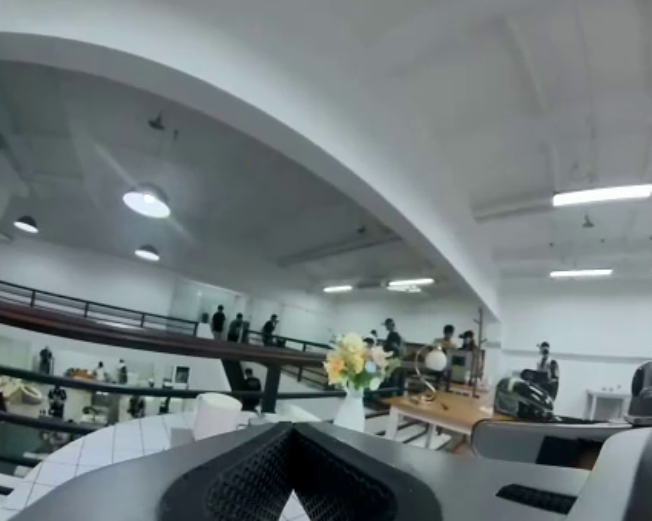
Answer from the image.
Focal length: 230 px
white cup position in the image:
(217,411)
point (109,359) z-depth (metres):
3.58
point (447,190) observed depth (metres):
2.99
